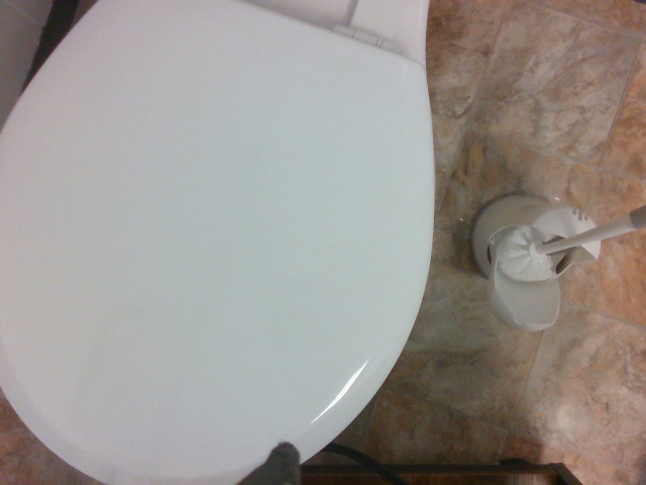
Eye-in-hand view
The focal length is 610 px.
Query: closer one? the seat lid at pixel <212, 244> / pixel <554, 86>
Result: Pretty sure it's the seat lid at pixel <212, 244>.
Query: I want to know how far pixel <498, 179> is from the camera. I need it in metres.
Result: It's about 1.125 m away.
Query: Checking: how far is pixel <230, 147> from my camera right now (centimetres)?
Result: 47.9 cm from the camera.
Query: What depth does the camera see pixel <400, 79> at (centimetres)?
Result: Estimated at 49.6 cm.
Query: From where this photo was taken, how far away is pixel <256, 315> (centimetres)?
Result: That's 46.8 cm.
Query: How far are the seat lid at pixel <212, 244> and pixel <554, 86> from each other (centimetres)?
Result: approx 86.8 cm
